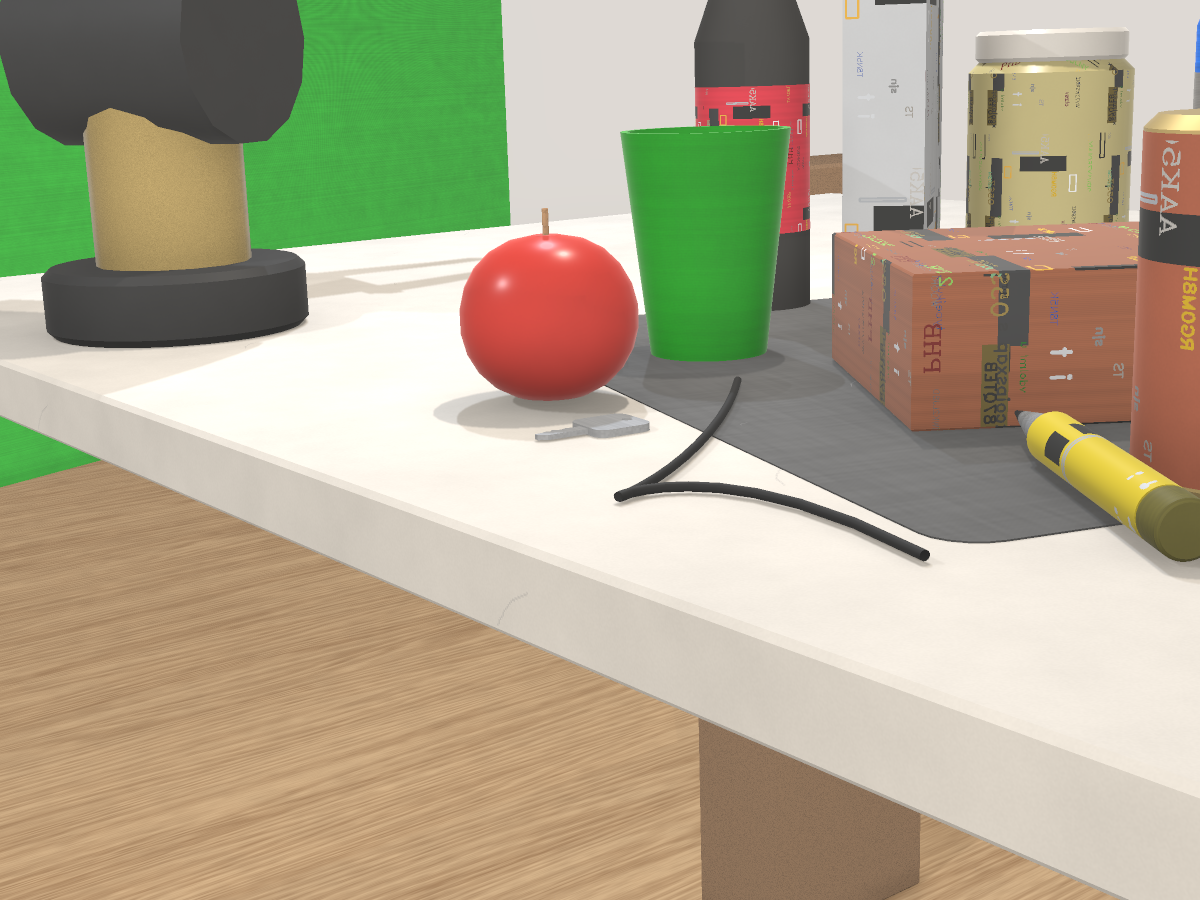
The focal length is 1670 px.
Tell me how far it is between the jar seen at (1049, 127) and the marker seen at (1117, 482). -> 15.3 inches
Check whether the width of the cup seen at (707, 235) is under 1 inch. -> no
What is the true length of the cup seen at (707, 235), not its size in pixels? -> 4.0 inches
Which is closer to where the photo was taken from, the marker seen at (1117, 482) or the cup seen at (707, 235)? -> the marker
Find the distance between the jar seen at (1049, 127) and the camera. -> 31.4 inches
